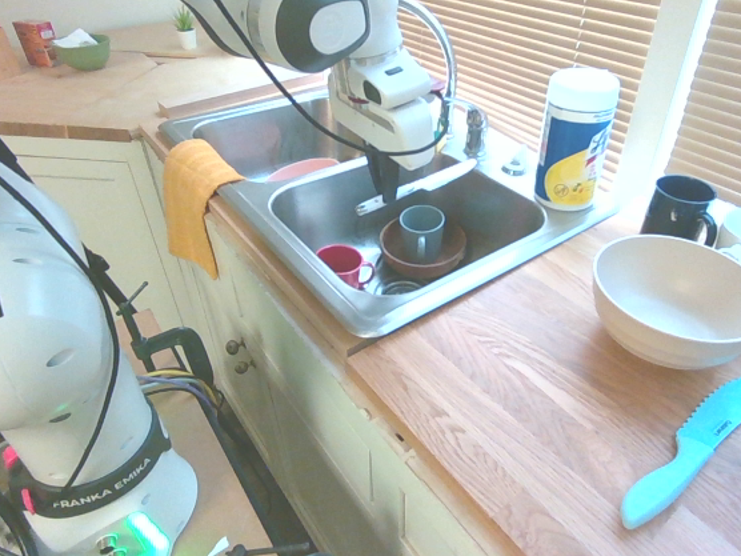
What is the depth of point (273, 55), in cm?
52.4
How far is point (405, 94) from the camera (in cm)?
57.8
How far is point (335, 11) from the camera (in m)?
0.497
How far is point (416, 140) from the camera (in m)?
0.605
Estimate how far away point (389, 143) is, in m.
0.642
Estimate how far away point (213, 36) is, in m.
0.568
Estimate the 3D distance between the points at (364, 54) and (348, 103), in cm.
11.8
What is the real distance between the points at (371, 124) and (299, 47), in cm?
17.9
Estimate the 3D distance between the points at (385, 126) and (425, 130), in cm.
5.4
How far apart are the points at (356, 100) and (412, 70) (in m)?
0.084
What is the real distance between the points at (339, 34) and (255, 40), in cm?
8.7
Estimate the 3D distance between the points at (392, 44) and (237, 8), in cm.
16.7
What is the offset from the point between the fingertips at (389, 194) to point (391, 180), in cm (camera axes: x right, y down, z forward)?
0.2, -1.5, -3.2
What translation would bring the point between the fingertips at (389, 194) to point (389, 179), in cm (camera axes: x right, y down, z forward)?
0.1, -1.6, -3.5
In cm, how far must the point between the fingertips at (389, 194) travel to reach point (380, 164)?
5.9
